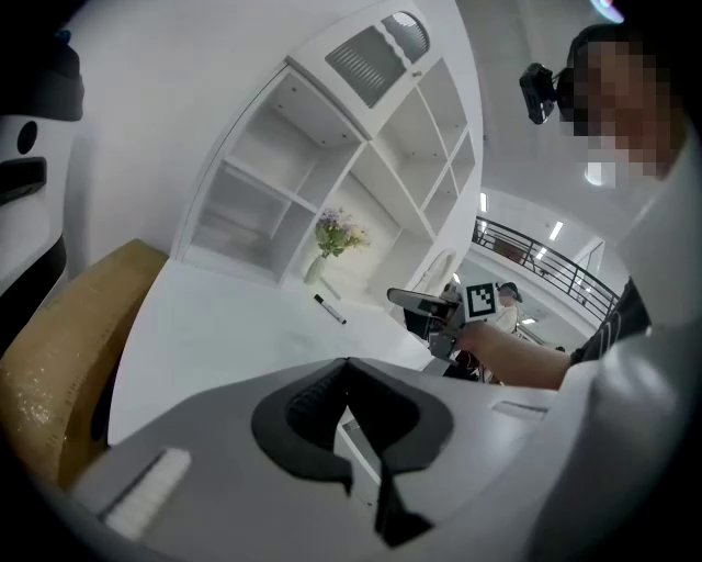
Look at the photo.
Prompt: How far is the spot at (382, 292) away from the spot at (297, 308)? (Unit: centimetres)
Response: 73.2 centimetres

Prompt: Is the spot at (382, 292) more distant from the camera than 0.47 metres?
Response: yes

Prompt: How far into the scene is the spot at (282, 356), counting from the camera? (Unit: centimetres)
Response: 25.9 centimetres

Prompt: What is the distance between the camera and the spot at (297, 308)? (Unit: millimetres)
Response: 437 millimetres

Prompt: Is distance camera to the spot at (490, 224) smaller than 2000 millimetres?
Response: no

